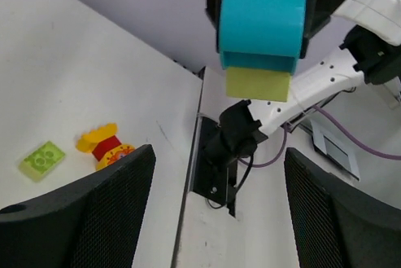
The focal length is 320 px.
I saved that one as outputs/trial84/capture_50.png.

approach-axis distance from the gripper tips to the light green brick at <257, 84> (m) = 0.032
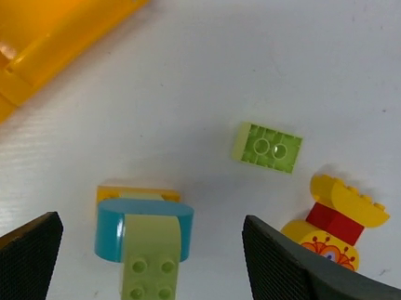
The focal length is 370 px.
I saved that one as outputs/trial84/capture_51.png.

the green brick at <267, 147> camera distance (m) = 0.285
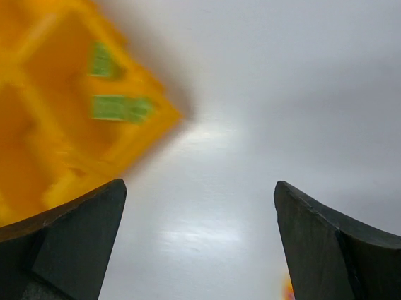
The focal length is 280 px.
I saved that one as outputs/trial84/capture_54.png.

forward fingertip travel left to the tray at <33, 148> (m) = 0.185
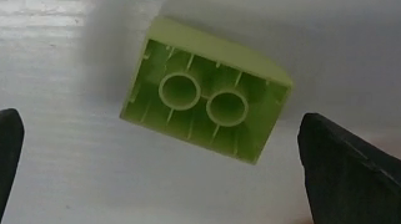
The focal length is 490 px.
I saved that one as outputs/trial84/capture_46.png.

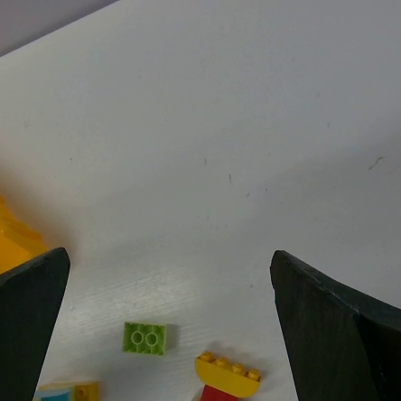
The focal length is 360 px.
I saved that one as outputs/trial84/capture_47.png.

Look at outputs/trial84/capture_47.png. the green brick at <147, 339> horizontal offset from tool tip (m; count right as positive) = -0.029
